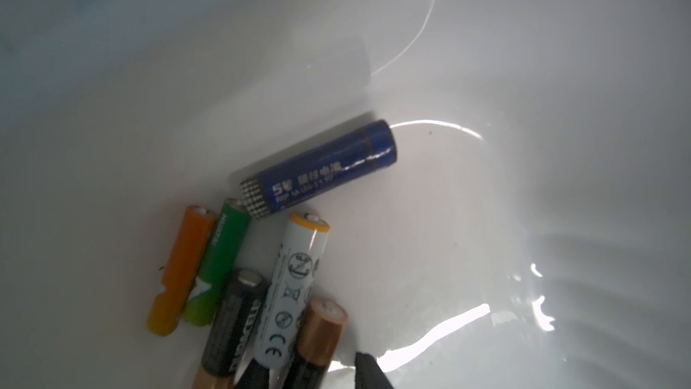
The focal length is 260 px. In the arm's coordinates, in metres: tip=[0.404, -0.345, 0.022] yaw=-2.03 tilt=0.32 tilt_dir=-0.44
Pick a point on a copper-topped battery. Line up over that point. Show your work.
Copper-topped battery: at (316, 336)
Where the gripper would land: (313, 353)
Gap right in the image ~ 0.002 m
Gap up in the image ~ 0.012 m
Image right, in the arm's axes = (cos(yaw), sin(yaw)) = (cos(-2.03), sin(-2.03)) = (-0.443, -0.896)
Image up, in the arm's axes = (-sin(yaw), cos(yaw)) = (0.896, -0.443)
Move = gap right * image right + gap up * image up = 0.002 * (-0.443, -0.896) + 0.012 * (0.896, -0.443) = (0.010, -0.007) m
New position = tip + move = (0.404, -0.345) + (0.010, -0.007) = (0.414, -0.352) m
Distance to move = sqrt(0.010**2 + (-0.007)**2) = 0.012 m
Already lined up (within 0.02 m)? 0.012 < 0.02, so yes
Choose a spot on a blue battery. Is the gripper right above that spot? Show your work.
Blue battery: at (322, 167)
Where the gripper would land: (313, 353)
Gap right in the image ~ 0.003 m
Gap up in the image ~ 0.063 m
Image right, in the arm's axes = (cos(yaw), sin(yaw)) = (cos(-2.03), sin(-2.03)) = (-0.443, -0.896)
Image up, in the arm's axes = (-sin(yaw), cos(yaw)) = (0.896, -0.443)
Move = gap right * image right + gap up * image up = 0.003 * (-0.443, -0.896) + 0.063 * (0.896, -0.443) = (0.055, -0.031) m
New position = tip + move = (0.404, -0.345) + (0.055, -0.031) = (0.459, -0.376) m
Distance to move = sqrt(0.055**2 + (-0.031)**2) = 0.063 m
Lined up (within 0.02 m)? 0.063 >= 0.02, so no
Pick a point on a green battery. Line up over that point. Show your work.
Green battery: at (221, 260)
Where the gripper would land: (313, 353)
Gap right in the image ~ -0.030 m
Gap up in the image ~ 0.034 m
Image right, in the arm's axes = (cos(yaw), sin(yaw)) = (cos(-2.03), sin(-2.03)) = (-0.443, -0.896)
Image up, in the arm's axes = (-sin(yaw), cos(yaw)) = (0.896, -0.443)
Move = gap right * image right + gap up * image up = -0.030 * (-0.443, -0.896) + 0.034 * (0.896, -0.443) = (0.044, 0.012) m
New position = tip + move = (0.404, -0.345) + (0.044, 0.012) = (0.448, -0.333) m
Distance to move = sqrt(0.044**2 + 0.012**2) = 0.046 m
Already lined up (within 0.02 m)? 0.046 >= 0.02, so no
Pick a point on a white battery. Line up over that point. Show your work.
White battery: at (294, 285)
Where the gripper would land: (313, 353)
Gap right in the image ~ -0.006 m
Gap up in the image ~ 0.028 m
Image right, in the arm's axes = (cos(yaw), sin(yaw)) = (cos(-2.03), sin(-2.03)) = (-0.443, -0.896)
Image up, in the arm's axes = (-sin(yaw), cos(yaw)) = (0.896, -0.443)
Move = gap right * image right + gap up * image up = -0.006 * (-0.443, -0.896) + 0.028 * (0.896, -0.443) = (0.028, -0.007) m
New position = tip + move = (0.404, -0.345) + (0.028, -0.007) = (0.432, -0.352) m
Distance to move = sqrt(0.028**2 + (-0.007)**2) = 0.029 m
Already lined up (within 0.02 m)? 0.029 >= 0.02, so no
